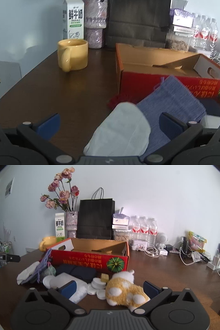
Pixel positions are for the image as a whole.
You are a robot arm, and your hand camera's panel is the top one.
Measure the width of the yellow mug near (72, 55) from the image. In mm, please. My estimate is 94 millimetres.
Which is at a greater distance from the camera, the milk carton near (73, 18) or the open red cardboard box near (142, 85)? The milk carton, it's more distant.
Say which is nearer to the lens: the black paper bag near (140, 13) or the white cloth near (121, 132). the white cloth
